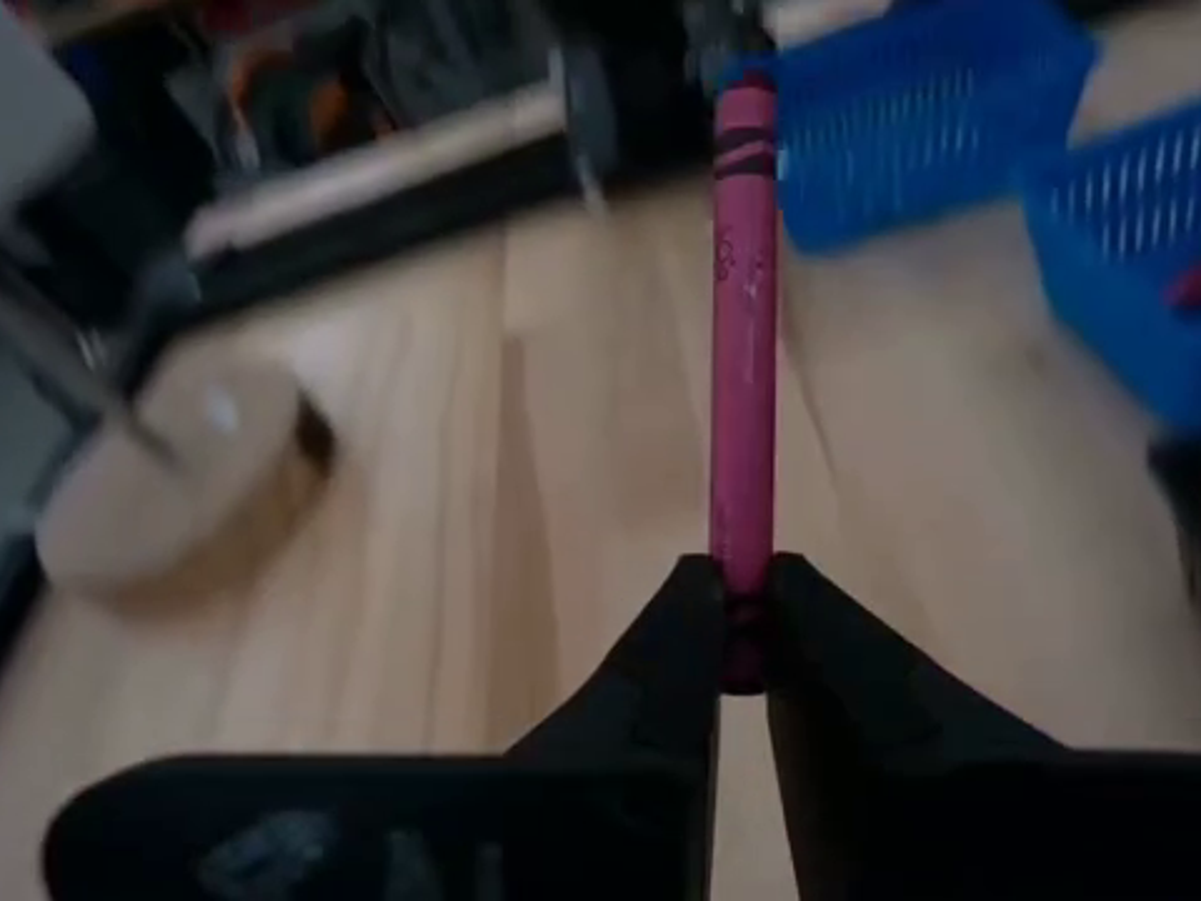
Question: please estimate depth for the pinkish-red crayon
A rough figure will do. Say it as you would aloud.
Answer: Ninety-eight millimetres

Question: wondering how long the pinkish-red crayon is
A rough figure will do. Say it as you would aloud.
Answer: Seventy-six millimetres

